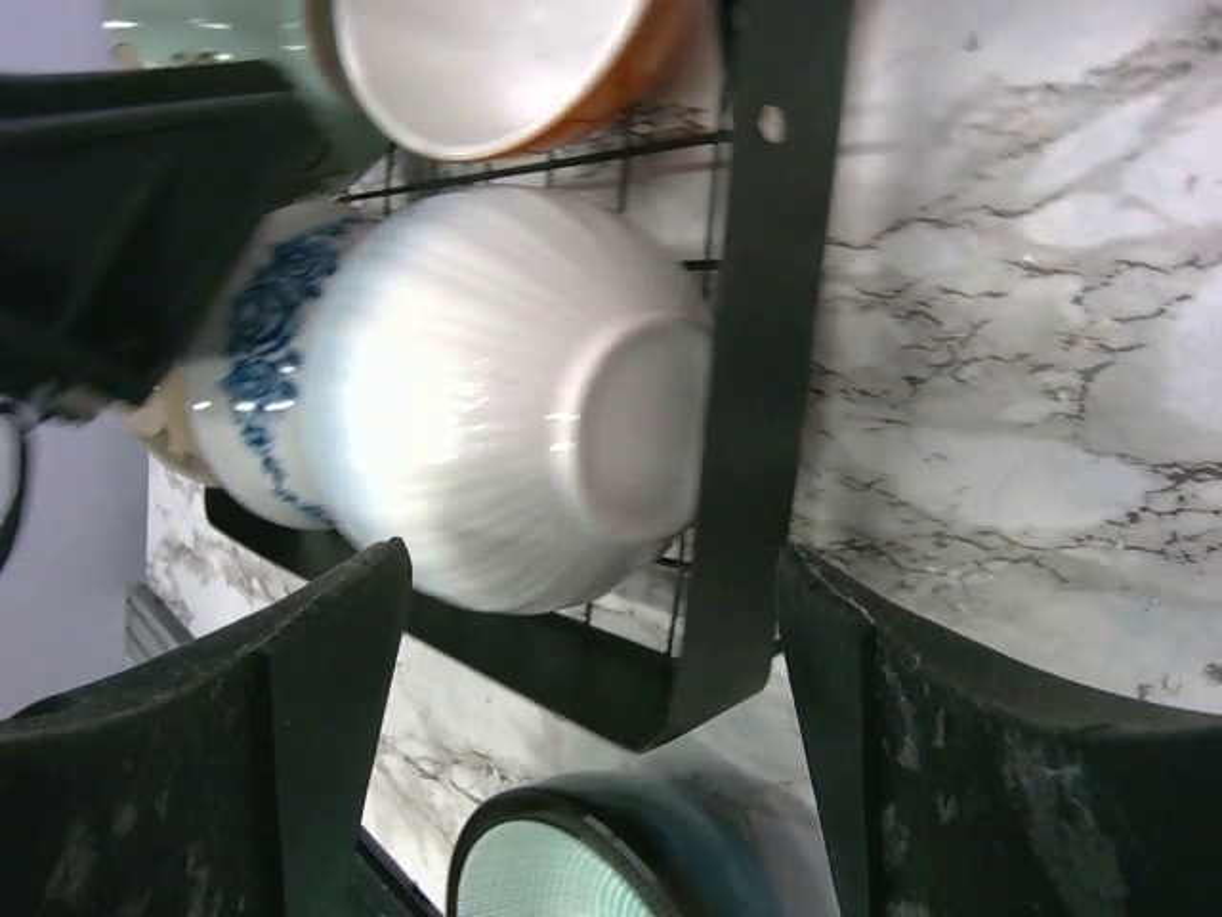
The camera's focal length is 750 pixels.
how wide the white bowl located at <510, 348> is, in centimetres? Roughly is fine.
Approx. 9cm.
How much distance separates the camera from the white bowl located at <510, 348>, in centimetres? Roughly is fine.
Approx. 16cm.
